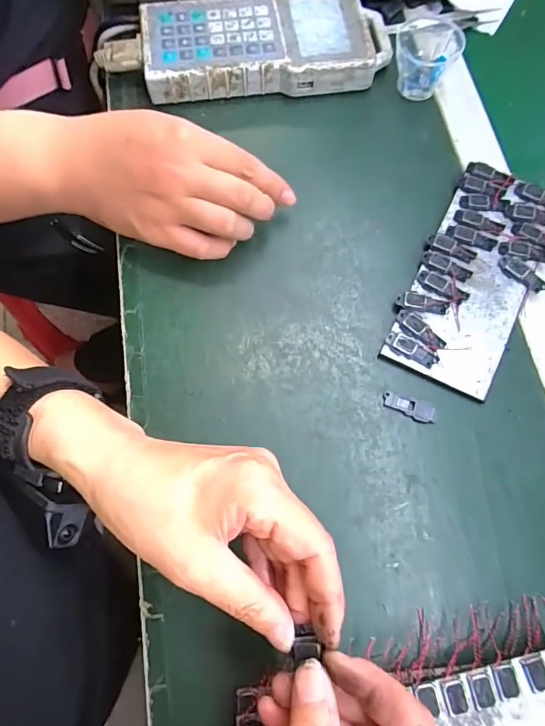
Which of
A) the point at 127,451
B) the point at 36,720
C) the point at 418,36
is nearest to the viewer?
the point at 127,451

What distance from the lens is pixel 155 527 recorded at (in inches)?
7.88

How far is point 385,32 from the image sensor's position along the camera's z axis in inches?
16.87

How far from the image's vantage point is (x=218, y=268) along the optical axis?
1.198 feet

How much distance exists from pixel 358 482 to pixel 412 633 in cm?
9.7

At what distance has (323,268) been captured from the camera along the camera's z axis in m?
0.357

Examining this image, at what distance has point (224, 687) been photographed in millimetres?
263

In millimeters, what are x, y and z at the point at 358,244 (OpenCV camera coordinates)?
(70, -97, 366)

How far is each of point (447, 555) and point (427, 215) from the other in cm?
25.9

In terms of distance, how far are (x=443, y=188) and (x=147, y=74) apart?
0.269m

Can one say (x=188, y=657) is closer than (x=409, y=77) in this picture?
Yes

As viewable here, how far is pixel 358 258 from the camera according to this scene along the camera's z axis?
361mm

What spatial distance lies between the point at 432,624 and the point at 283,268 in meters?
0.270

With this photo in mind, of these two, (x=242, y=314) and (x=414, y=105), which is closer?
(x=242, y=314)

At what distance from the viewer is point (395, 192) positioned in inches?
15.27

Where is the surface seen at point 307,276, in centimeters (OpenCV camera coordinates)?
(2.8, -6.8, 35.6)

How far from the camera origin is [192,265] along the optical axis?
366 millimetres

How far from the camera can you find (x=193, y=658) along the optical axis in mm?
270

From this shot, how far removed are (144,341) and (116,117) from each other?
157mm

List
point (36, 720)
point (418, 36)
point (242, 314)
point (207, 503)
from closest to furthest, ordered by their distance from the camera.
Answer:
point (207, 503) < point (36, 720) < point (242, 314) < point (418, 36)

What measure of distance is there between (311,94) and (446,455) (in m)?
0.338

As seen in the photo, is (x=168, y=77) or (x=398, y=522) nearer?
(x=398, y=522)

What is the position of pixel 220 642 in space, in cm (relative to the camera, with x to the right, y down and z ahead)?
(-3.1, 17.1, 27.2)
